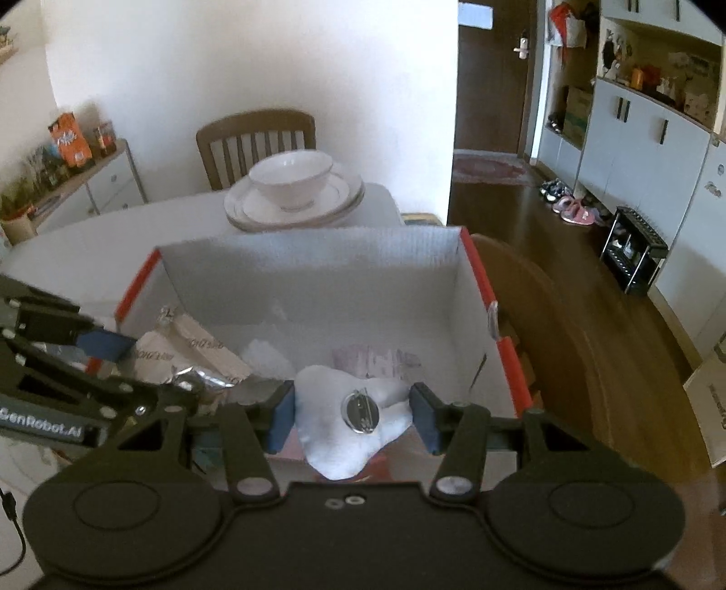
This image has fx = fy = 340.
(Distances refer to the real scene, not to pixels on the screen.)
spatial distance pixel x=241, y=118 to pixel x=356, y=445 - 1.196 m
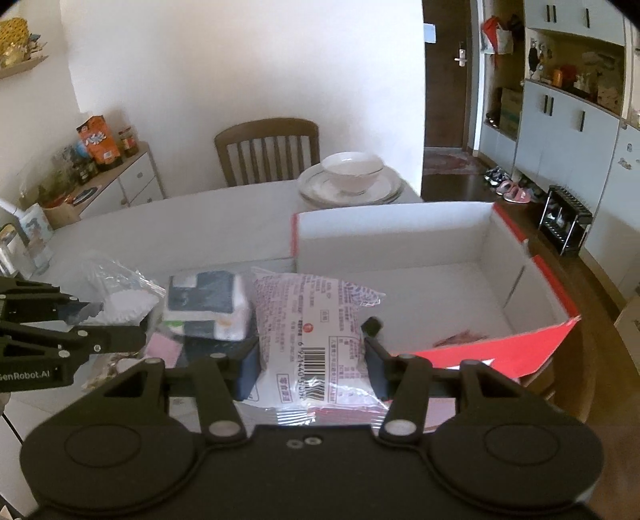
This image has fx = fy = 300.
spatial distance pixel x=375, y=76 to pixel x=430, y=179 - 1.437 m
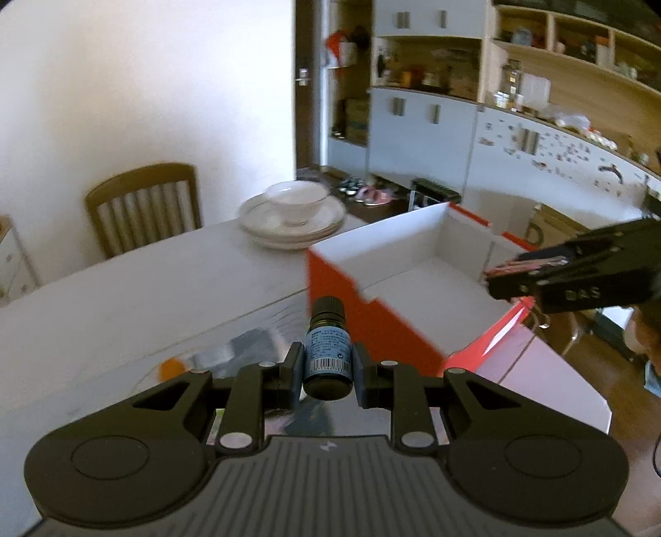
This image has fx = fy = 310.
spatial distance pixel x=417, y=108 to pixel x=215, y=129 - 1.599 m
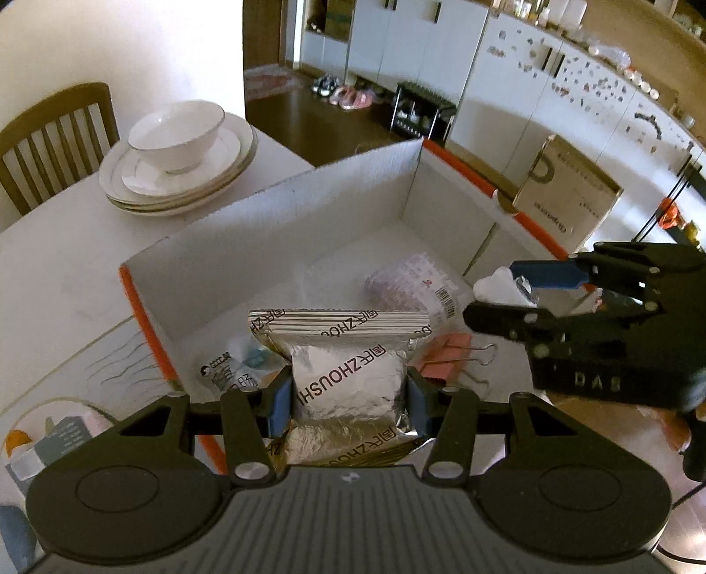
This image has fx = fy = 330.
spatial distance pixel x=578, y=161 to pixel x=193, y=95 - 1.592 m
